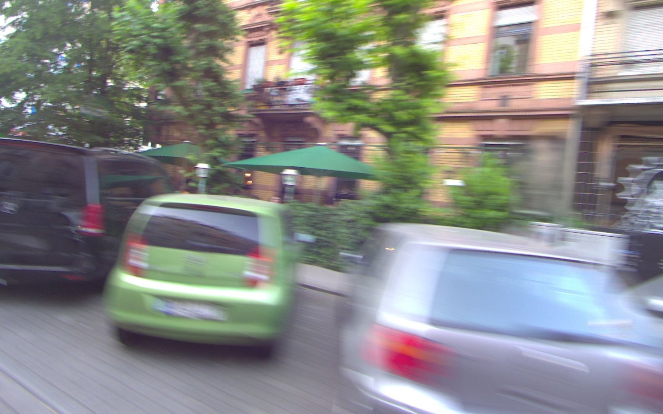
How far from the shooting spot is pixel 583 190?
9764 mm

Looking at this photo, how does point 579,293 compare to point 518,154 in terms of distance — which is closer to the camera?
point 579,293

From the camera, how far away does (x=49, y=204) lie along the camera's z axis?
4.36 m

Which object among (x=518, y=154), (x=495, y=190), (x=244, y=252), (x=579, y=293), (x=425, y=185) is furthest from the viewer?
(x=518, y=154)

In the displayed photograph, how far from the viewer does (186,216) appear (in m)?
3.54

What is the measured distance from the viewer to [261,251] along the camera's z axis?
347 cm

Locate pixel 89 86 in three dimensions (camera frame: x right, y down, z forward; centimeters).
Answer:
(-851, -406, 1347)

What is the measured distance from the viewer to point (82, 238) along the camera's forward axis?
14.6 feet

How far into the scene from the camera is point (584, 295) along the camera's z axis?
235 centimetres

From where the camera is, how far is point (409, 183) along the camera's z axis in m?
8.11

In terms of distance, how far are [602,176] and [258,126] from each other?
10.8 m

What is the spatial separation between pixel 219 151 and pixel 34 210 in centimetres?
797

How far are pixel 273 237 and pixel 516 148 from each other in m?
9.46

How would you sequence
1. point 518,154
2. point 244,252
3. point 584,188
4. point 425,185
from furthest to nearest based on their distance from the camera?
1. point 518,154
2. point 584,188
3. point 425,185
4. point 244,252

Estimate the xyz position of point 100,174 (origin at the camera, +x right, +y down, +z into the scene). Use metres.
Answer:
(-2.78, -0.38, 4.57)

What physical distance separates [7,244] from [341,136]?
10503 millimetres

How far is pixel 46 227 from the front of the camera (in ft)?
14.3

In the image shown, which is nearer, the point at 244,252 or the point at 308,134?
the point at 244,252

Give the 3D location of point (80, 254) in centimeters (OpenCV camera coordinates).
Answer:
(-298, 54, 450)

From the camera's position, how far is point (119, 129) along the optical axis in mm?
14275

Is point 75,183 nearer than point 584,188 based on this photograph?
Yes

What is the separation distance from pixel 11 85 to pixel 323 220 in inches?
413

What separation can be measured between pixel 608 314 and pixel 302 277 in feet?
17.7
